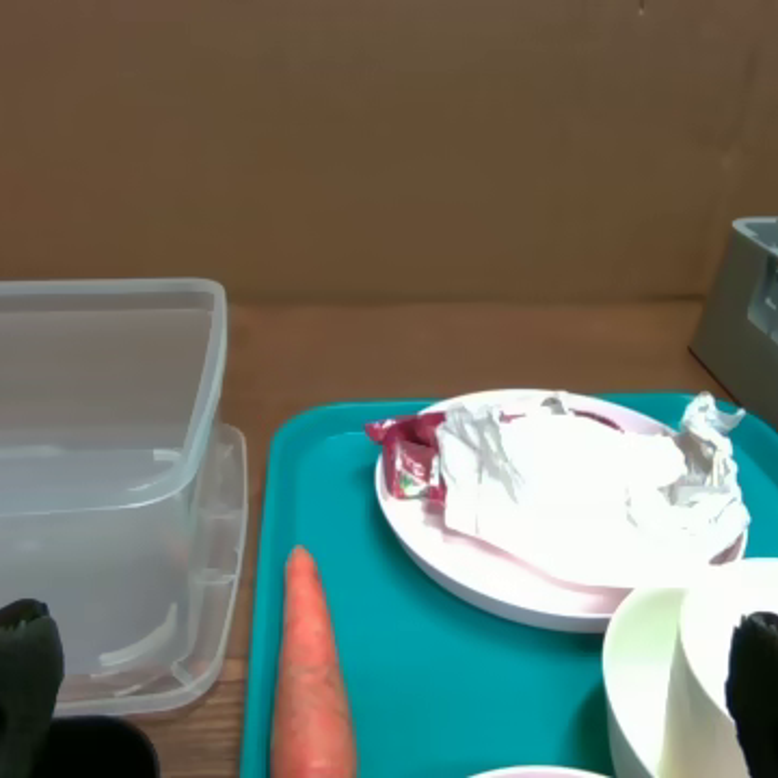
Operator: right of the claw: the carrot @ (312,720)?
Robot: No
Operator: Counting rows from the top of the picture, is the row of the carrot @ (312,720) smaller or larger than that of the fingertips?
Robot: Larger
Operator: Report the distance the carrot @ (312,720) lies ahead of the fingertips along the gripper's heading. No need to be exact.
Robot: Approx. 9cm
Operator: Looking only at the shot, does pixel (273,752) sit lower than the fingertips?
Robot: Yes
